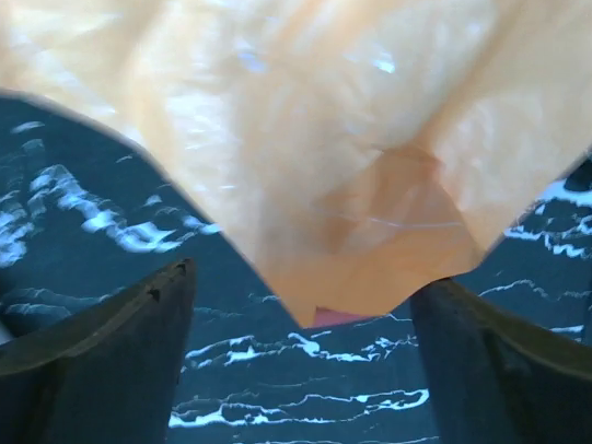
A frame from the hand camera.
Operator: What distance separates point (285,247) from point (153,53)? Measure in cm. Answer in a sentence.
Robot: In the real scene, point (285,247) and point (153,53) are separated by 9.1 centimeters, point to point.
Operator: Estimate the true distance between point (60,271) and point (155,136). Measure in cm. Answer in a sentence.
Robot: Between point (60,271) and point (155,136), the distance is 10.2 centimeters.
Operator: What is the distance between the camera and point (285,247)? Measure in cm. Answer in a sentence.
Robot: Along the camera's viewing axis, point (285,247) is 20.2 centimeters out.
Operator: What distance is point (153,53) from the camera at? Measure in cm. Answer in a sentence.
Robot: Looking through the camera, point (153,53) is about 16.6 centimeters away.
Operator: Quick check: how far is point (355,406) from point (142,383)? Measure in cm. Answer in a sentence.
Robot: A string stretched from point (355,406) to point (142,383) would measure 21.6 centimeters.
